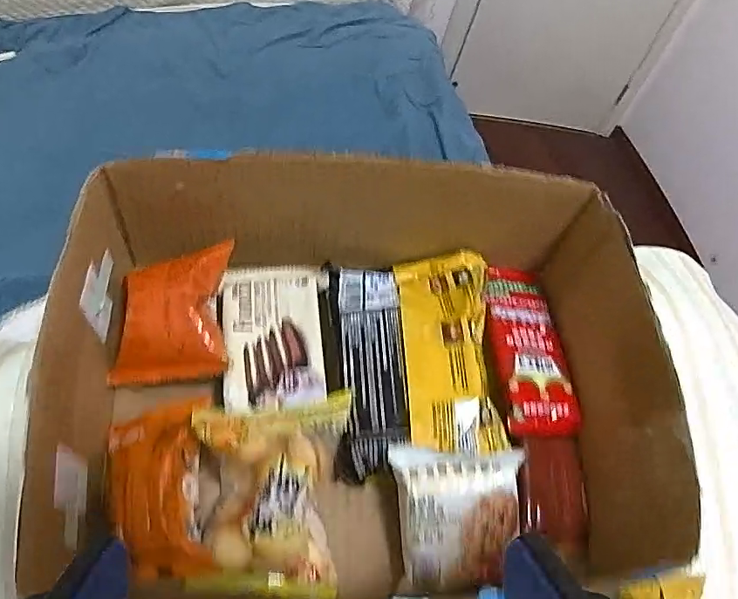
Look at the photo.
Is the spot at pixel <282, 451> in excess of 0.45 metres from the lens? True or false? false
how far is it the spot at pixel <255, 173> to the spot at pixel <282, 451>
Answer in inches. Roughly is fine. Looks like 6 inches.
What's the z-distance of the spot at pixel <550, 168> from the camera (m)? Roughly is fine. Depth: 1.89 metres.
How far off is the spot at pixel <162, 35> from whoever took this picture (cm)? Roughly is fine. That's 109 centimetres.
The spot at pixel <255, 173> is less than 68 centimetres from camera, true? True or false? true
